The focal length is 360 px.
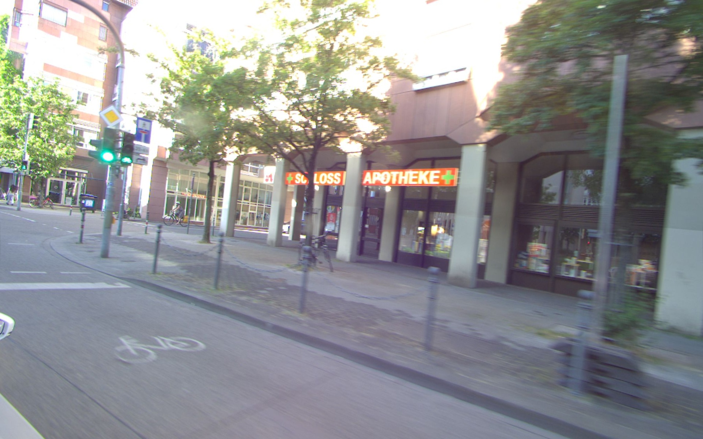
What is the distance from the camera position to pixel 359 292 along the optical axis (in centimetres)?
803

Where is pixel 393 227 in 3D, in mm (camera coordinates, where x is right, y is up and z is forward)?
(1793, 81, 16074)

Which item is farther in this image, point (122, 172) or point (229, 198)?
point (229, 198)

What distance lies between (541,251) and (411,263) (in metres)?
5.12

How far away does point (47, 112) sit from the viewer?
3047 centimetres

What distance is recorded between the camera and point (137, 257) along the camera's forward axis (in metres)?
9.91

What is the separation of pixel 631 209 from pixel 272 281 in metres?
6.89

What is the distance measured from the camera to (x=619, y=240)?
19.1 feet

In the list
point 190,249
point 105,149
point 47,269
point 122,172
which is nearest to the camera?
point 47,269

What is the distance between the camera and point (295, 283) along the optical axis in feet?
27.2

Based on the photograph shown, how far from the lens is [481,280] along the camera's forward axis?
1310 centimetres

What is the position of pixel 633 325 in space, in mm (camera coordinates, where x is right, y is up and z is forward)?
(4369, -1432, 5620)

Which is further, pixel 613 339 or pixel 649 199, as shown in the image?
pixel 649 199

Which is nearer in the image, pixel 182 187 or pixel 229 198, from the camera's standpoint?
pixel 229 198

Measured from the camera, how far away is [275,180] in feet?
58.3

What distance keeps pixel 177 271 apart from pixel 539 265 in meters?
11.2

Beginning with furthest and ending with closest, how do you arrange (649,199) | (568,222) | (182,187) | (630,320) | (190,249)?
(182,187) → (649,199) → (190,249) → (568,222) → (630,320)

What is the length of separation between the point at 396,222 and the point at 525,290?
604 cm

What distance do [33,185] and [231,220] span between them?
92.0 ft

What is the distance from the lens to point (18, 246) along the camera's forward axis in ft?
30.7

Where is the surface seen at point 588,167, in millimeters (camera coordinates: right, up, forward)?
(8805, 2221, 13516)

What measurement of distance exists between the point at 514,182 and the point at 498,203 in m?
0.88

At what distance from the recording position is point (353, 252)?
14162 millimetres
